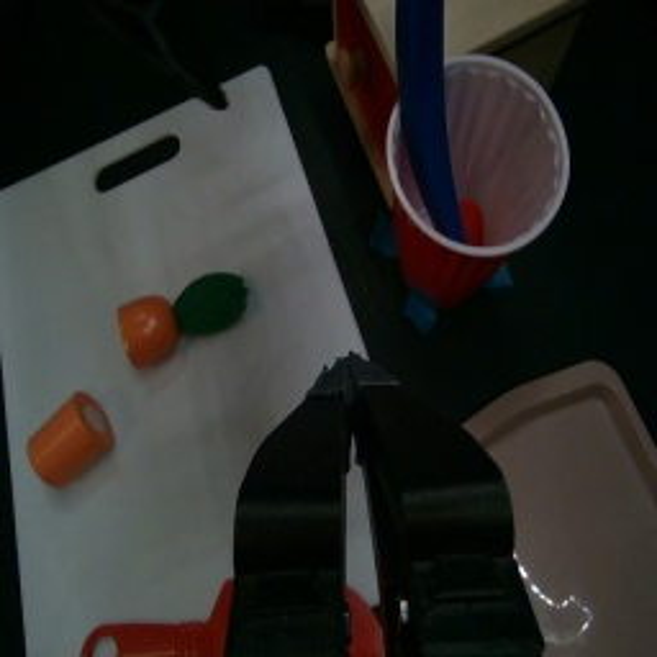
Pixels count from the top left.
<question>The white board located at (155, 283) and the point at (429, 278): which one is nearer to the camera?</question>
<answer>the point at (429, 278)</answer>
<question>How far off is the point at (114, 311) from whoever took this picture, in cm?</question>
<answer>32.6cm, roughly.</answer>
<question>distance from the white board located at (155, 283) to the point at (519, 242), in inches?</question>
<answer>Just about 10.7in.</answer>
